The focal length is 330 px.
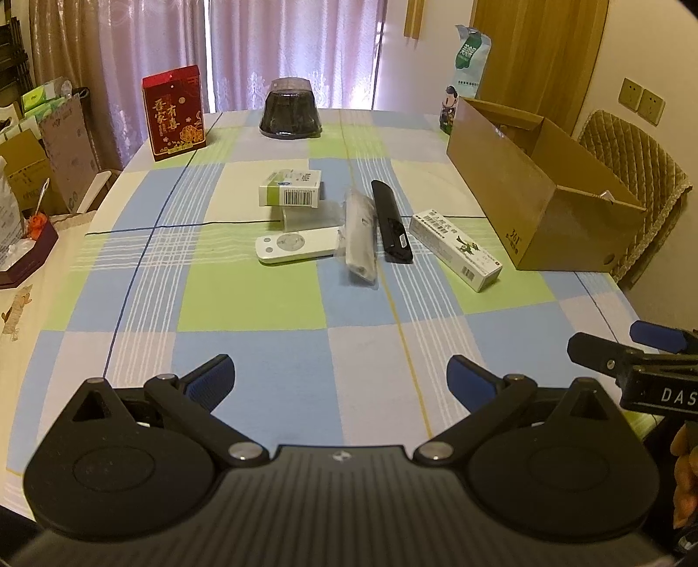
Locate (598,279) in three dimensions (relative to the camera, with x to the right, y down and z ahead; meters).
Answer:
(0.388, 0.002, 0.380)

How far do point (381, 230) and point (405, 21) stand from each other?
103.1 cm

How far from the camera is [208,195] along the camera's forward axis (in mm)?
442

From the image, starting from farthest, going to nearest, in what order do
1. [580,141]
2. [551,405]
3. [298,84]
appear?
[580,141]
[298,84]
[551,405]

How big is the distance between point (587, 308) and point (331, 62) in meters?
1.482

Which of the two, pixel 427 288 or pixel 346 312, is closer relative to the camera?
pixel 346 312

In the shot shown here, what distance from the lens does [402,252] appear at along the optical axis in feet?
1.209

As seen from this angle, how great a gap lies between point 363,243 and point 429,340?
0.127 meters

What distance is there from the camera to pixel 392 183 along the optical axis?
496 millimetres

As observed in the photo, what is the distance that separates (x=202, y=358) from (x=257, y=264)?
12.7cm

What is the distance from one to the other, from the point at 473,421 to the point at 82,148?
149.8cm

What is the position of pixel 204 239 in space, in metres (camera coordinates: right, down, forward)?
(-0.169, -0.047, 0.374)

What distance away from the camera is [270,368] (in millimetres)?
267

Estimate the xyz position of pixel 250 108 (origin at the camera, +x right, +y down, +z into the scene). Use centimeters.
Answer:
(-45.1, -83.7, 141.0)

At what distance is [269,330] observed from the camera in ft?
0.965

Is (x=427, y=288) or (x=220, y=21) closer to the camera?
(x=427, y=288)

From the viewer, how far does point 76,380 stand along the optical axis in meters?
0.223

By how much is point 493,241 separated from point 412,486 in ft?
1.400

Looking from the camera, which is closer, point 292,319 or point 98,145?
point 292,319

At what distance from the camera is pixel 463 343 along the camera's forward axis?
0.979 ft

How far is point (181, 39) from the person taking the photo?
1.056 metres

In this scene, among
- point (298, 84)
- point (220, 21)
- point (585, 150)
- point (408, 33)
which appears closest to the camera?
point (585, 150)

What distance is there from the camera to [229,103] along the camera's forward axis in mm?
1368
